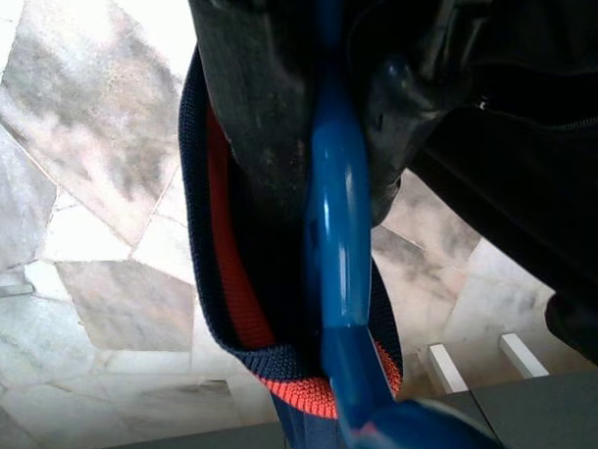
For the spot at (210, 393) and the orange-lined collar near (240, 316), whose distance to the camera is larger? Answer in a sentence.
My answer is the spot at (210, 393).
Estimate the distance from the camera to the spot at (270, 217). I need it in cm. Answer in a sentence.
I'd say 7.9 cm.
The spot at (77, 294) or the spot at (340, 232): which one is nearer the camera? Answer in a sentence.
The nearer one is the spot at (340, 232).
